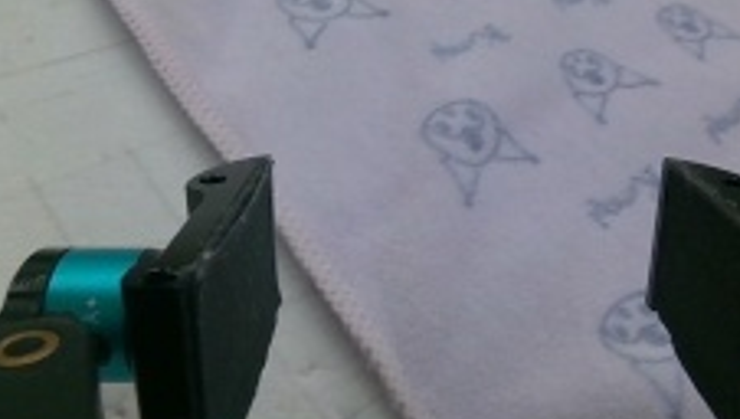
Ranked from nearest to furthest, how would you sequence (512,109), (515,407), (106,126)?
(515,407) → (106,126) → (512,109)

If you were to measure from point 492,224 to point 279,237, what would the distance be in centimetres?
4.7

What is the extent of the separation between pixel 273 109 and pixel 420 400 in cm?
7.6

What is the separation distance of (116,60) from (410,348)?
3.78 inches

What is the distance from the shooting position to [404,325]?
0.137 meters

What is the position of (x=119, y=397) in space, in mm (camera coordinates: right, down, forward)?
(-34, 25, 99)

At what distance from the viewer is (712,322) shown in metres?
0.086

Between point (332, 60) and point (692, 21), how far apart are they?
129 mm

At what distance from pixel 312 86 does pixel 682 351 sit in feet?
0.359

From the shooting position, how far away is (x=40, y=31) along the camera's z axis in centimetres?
16.8

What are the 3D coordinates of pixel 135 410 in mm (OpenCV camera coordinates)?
(-31, 27, 98)

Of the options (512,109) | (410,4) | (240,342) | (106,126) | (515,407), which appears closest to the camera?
(240,342)

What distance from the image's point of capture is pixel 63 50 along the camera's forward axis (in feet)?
0.541

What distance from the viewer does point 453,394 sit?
13.0cm

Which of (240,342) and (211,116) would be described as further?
(211,116)

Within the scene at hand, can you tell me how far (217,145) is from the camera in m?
0.156

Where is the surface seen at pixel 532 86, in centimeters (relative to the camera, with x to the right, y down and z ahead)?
(4.4, -3.3, 19.1)

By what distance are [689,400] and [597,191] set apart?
2.09 inches

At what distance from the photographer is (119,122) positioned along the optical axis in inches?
6.10

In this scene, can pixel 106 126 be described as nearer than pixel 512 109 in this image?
Yes

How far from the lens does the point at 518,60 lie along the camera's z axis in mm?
197

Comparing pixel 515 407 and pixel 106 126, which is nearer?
pixel 515 407

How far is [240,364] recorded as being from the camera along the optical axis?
0.082 metres
